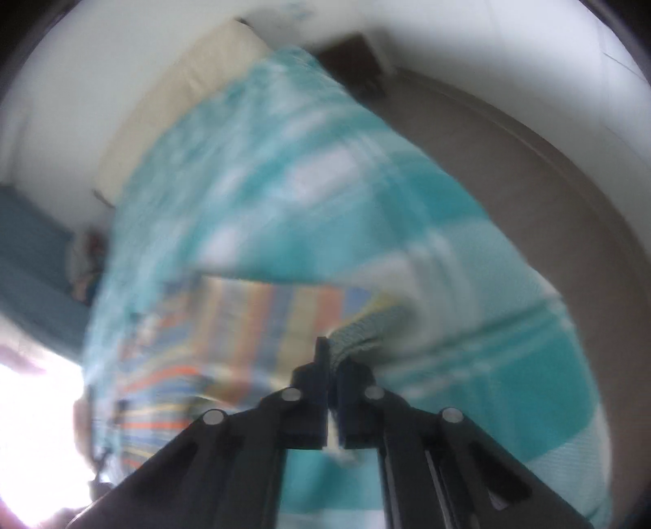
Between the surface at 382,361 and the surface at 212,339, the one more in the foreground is the surface at 382,361.
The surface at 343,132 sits 28.0 centimetres from the camera.
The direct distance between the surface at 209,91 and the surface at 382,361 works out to 168.2 centimetres.
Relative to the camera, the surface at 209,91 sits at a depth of 107.8 centimetres.
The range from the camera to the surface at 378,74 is 114.4 centimetres.
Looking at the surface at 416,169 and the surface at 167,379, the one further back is the surface at 167,379.
